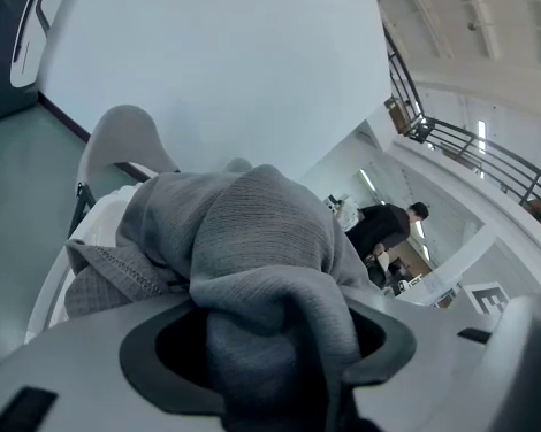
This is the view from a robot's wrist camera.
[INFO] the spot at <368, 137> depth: 332.6 cm
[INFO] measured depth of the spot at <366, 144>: 356.1 cm
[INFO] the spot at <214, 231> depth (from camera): 8.6 cm
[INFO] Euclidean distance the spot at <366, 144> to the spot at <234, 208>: 447.7 cm
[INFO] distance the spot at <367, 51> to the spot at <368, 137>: 298.1 cm
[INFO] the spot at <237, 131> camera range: 110.4 cm
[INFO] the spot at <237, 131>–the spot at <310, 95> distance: 56.3 cm
